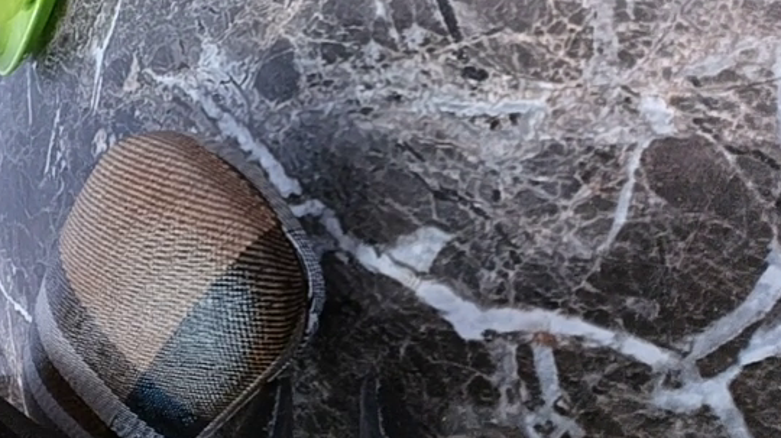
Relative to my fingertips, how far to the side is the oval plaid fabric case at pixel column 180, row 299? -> It's 2.7 centimetres left.
